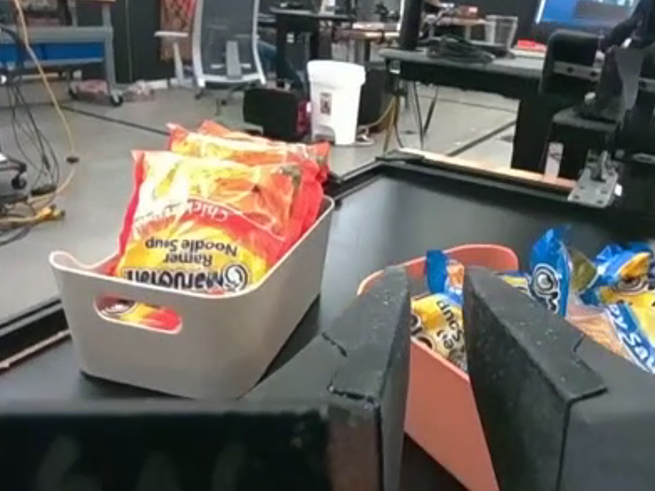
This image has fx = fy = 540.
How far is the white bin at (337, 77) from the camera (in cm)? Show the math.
Physical size ~ 38.1 cm
Edges: (312, 103), (359, 103)
Apparent size = 359 - 312 = 47 px
Depth = focal length * physical size / apparent size = 540 * 38.1 / 47 = 437.7 cm
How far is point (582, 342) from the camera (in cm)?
7.2
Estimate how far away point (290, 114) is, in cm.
417.2
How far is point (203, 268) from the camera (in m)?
0.364
